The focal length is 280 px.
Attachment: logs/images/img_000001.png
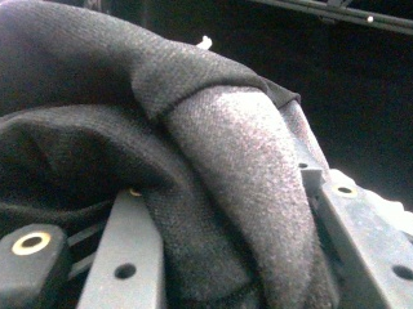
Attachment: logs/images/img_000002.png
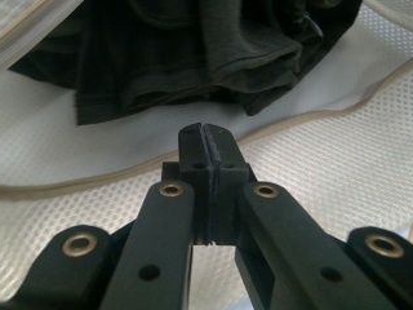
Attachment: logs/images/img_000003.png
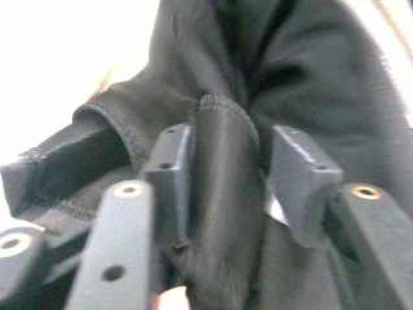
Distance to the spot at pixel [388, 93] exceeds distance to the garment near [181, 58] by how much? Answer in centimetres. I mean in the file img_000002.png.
Roughly 5.6 centimeters.
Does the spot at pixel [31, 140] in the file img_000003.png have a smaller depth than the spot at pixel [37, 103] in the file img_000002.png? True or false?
False.
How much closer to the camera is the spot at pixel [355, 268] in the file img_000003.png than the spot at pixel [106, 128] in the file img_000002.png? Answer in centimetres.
10.4 centimeters.
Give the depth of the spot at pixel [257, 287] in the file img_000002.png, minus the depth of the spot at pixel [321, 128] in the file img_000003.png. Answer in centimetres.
-9.1 centimeters.
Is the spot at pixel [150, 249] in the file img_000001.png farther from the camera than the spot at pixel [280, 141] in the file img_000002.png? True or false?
False.
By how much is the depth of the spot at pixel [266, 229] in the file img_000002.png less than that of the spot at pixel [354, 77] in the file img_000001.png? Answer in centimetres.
106.7 centimeters.
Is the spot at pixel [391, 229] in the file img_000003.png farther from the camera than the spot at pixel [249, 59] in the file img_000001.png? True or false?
False.
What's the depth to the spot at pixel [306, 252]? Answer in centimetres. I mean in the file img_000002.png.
Roughly 5.6 centimeters.
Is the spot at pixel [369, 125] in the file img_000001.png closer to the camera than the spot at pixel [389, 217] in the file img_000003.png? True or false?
False.
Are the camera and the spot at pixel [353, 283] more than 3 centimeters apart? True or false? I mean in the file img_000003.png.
True.
